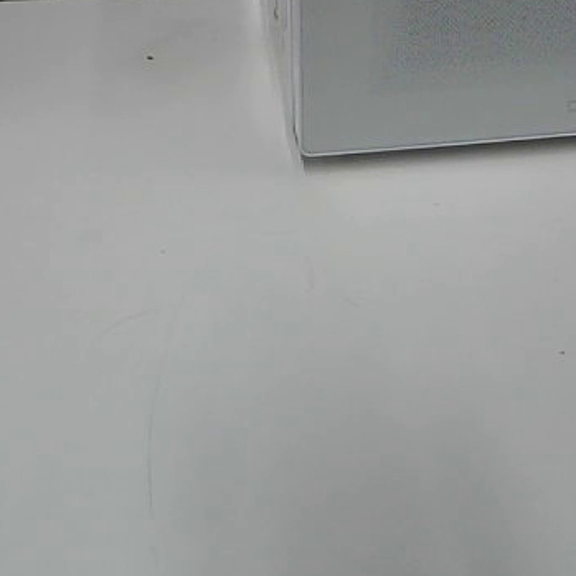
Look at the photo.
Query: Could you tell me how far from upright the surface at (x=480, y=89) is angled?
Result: 1 degree
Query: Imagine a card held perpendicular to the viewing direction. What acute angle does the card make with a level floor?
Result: 41 degrees
